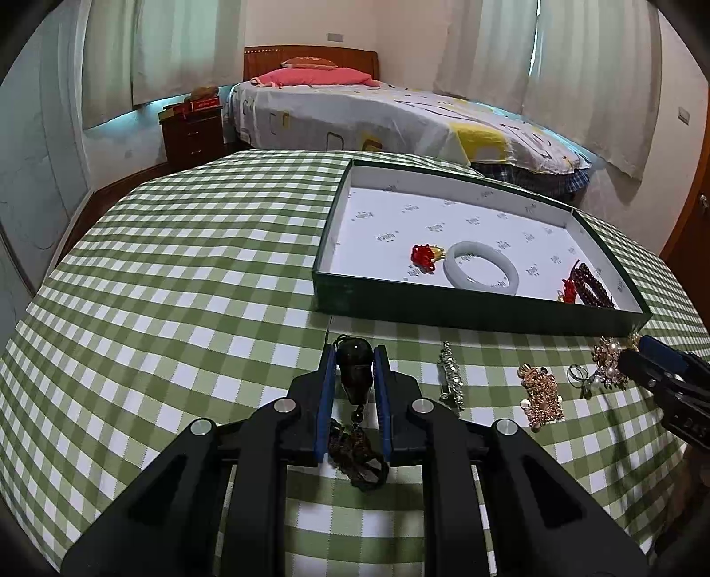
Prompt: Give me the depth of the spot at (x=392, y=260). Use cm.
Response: 22.1 cm

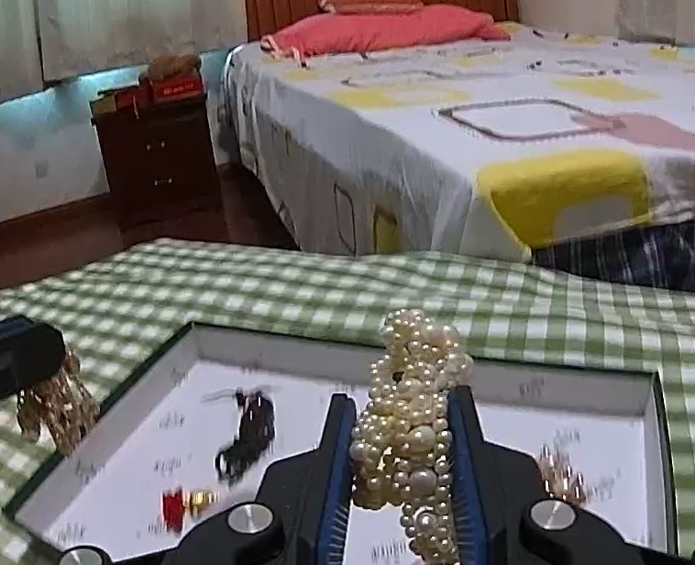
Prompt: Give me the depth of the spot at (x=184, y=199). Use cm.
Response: 219.7 cm

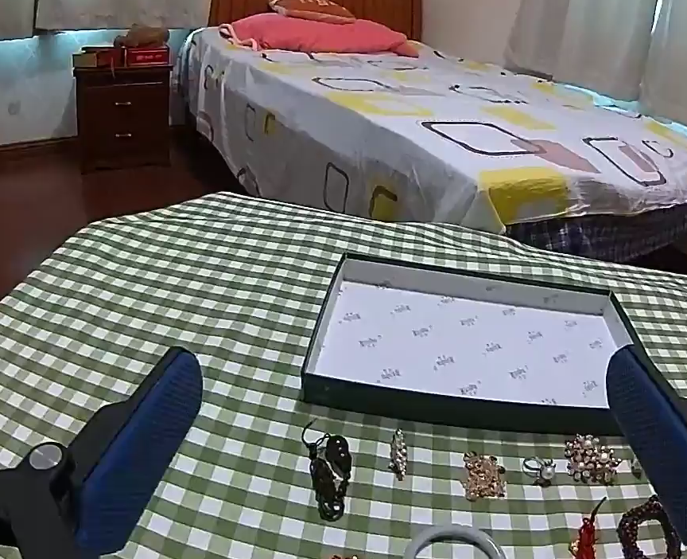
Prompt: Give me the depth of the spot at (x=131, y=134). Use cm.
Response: 204.0 cm

